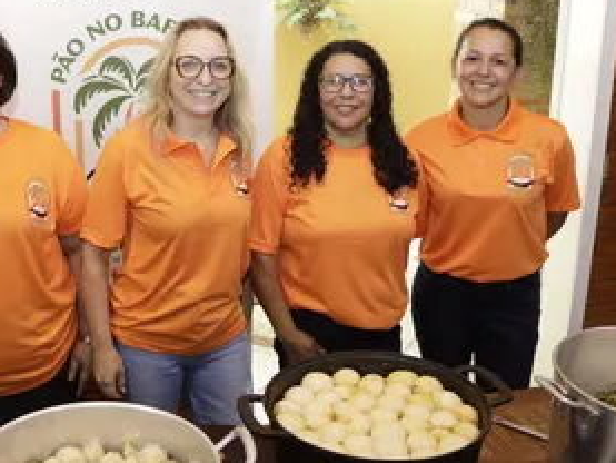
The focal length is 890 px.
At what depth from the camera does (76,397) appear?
8.42ft

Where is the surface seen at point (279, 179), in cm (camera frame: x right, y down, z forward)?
(-9, -15, 249)

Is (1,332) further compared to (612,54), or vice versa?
(612,54)

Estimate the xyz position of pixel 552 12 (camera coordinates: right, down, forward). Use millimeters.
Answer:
(1083, -995, 4242)

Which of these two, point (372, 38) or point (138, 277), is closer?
point (138, 277)

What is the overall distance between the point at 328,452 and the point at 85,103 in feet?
6.74

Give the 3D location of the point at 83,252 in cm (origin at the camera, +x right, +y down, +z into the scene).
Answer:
(-62, 6, 240)

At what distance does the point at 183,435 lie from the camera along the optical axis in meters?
1.34

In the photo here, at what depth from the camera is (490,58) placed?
2.75m

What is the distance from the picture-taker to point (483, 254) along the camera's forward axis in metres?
2.82

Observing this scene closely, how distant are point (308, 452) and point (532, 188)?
170 centimetres

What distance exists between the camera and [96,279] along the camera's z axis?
7.93ft

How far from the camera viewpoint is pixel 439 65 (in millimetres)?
5228

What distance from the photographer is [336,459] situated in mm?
1289

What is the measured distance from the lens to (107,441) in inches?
54.0

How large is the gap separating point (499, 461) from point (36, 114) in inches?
77.2

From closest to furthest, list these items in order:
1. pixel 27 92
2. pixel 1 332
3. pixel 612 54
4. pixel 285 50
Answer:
pixel 1 332
pixel 27 92
pixel 612 54
pixel 285 50

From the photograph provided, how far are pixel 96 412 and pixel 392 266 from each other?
4.27ft

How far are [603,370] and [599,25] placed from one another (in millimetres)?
2740

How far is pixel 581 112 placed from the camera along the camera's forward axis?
4.14m

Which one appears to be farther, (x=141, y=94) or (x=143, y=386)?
(x=141, y=94)

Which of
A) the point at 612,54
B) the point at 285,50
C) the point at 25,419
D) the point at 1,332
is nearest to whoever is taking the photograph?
the point at 25,419

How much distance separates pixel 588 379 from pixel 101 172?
4.40ft
